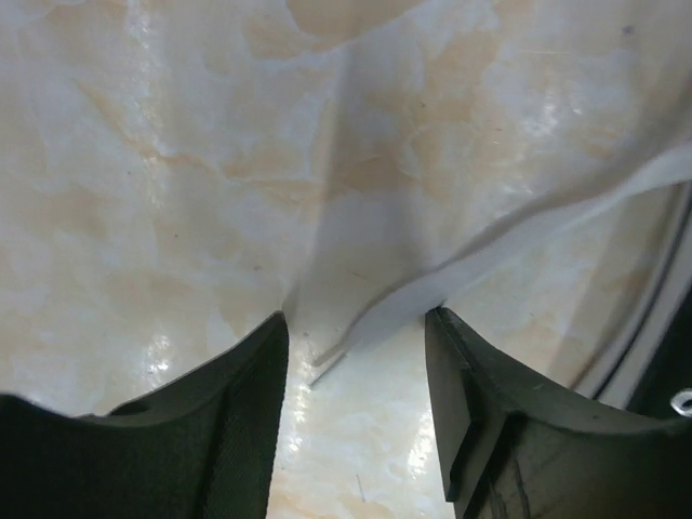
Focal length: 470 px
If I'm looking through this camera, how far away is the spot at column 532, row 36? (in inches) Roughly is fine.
4

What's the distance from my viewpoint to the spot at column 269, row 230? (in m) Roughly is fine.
0.14

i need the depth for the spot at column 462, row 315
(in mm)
150

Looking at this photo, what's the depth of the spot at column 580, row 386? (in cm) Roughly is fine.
16

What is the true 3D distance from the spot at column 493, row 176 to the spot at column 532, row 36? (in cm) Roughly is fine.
4

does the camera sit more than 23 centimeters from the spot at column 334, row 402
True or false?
false

